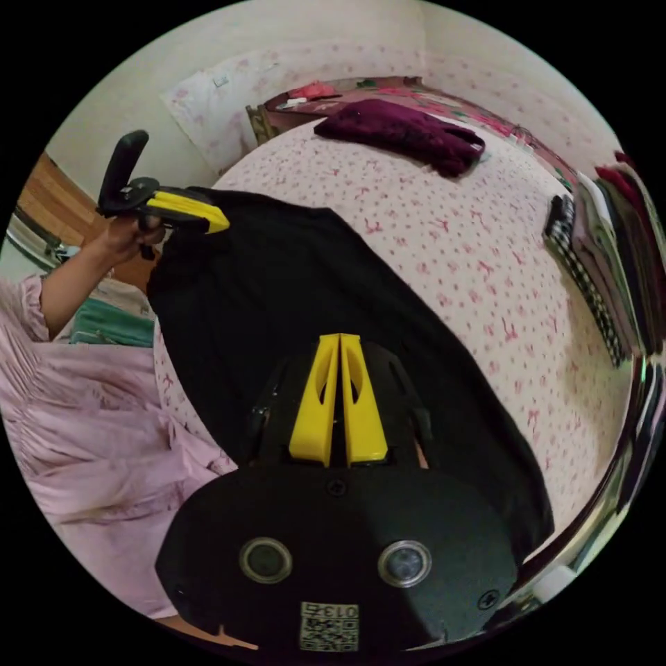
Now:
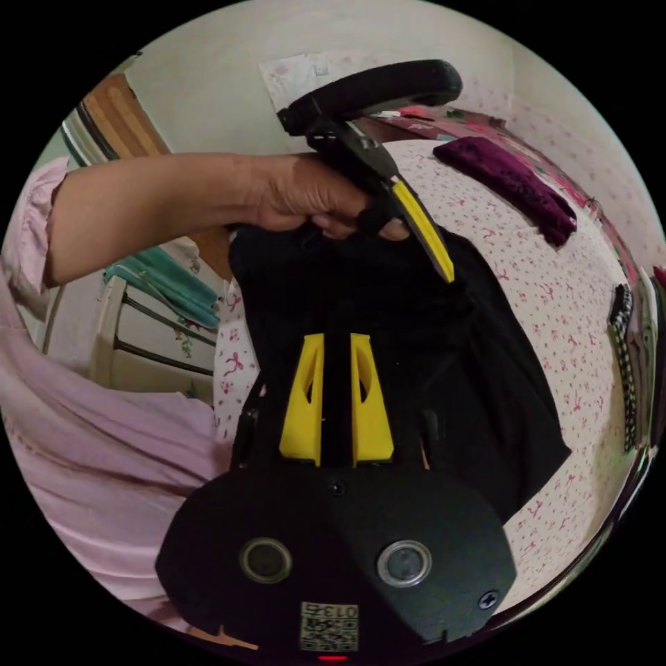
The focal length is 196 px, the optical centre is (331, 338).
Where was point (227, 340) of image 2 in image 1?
[160, 364]
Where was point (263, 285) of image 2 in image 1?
[172, 313]
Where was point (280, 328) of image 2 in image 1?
[186, 344]
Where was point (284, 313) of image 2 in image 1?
[187, 331]
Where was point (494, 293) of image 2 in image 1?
[360, 249]
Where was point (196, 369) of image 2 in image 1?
hidden
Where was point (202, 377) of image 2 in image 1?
hidden
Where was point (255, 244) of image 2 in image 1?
[163, 281]
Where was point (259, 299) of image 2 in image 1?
[171, 326]
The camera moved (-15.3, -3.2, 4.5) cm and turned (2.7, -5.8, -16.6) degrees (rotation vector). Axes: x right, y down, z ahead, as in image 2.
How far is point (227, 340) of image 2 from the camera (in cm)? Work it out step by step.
In image 1: (160, 364)
Lens distortion: too large to triangulate
Estimated depth: about 31.0 cm
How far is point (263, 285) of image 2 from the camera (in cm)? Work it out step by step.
In image 1: (172, 313)
Lens distortion: too large to triangulate
Estimated depth: about 31.6 cm
